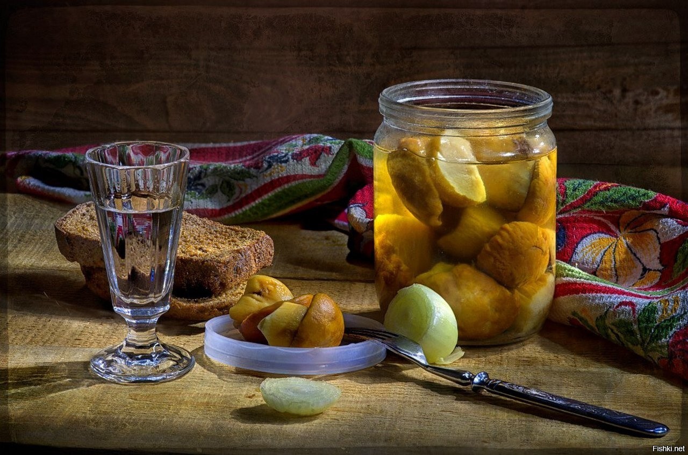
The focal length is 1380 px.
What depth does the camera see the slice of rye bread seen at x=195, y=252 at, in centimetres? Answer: Maybe 73.0 centimetres.
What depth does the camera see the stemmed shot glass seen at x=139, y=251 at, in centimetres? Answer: Maybe 63.6 centimetres.
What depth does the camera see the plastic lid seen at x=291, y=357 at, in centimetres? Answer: Maybe 64.3 centimetres.
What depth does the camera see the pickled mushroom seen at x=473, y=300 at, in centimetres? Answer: Maybe 65.9 centimetres.
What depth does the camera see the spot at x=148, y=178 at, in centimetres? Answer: Maybe 63.4 centimetres.
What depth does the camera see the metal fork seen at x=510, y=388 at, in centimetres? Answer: Maybe 61.9 centimetres.
